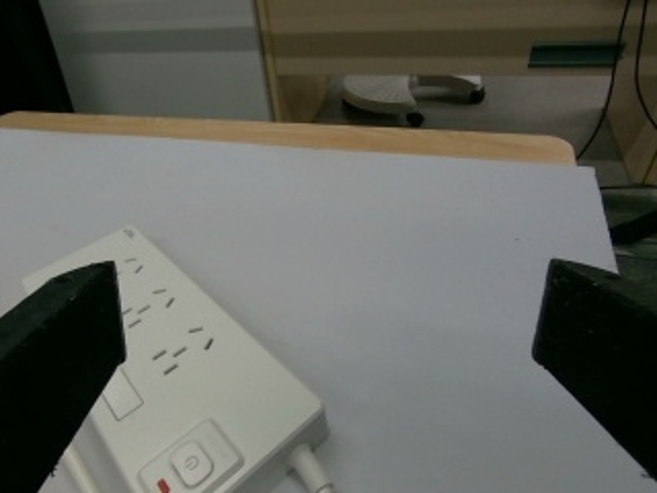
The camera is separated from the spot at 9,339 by 0.062 meters.
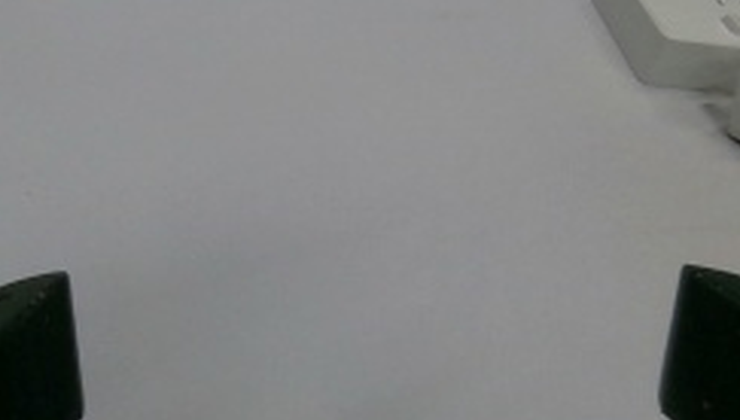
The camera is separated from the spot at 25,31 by 0.274 meters.
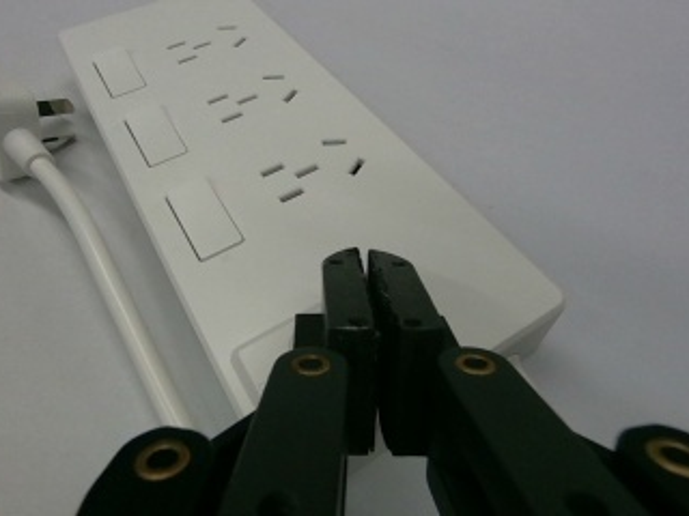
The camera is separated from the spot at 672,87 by 0.209 meters.
